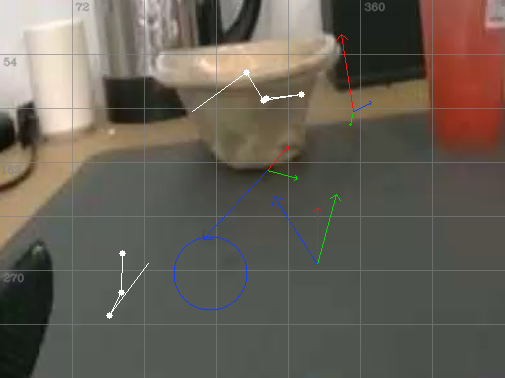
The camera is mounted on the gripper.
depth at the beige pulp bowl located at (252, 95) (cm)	46.4
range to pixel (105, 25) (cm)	75.5
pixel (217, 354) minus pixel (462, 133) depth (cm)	-21.9
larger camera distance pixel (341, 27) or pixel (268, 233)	pixel (341, 27)
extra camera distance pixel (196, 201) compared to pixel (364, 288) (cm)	16.0
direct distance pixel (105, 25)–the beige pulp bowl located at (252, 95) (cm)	35.2
